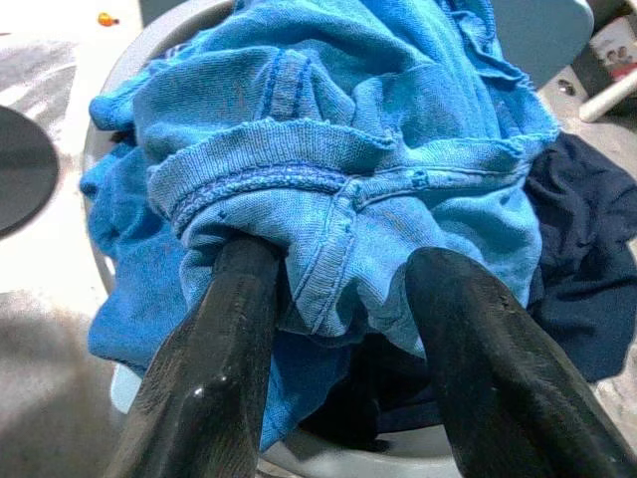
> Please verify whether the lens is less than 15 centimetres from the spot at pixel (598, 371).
no
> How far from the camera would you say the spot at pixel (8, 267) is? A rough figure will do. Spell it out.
sixty-seven centimetres
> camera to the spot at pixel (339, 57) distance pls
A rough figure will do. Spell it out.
thirteen centimetres
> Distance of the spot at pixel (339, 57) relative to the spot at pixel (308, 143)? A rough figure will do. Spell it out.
four centimetres
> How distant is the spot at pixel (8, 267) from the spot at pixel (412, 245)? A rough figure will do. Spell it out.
seventy-nine centimetres
